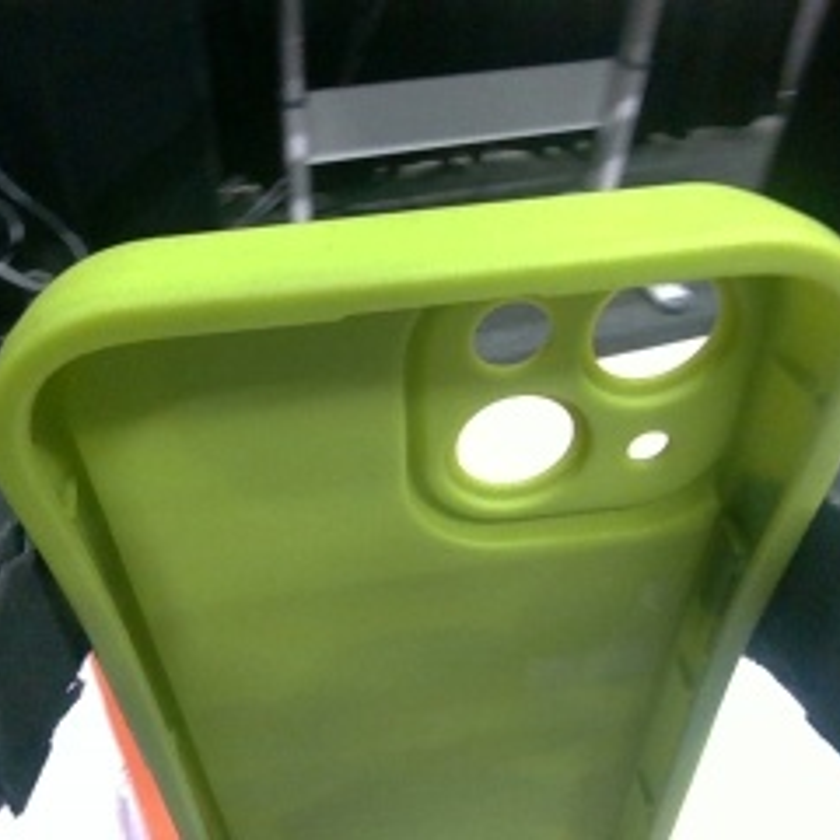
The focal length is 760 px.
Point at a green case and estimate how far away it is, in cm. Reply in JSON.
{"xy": [414, 645], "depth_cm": 8.9}
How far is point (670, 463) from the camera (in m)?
0.078
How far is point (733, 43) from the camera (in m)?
2.109
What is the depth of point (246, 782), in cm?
10.7
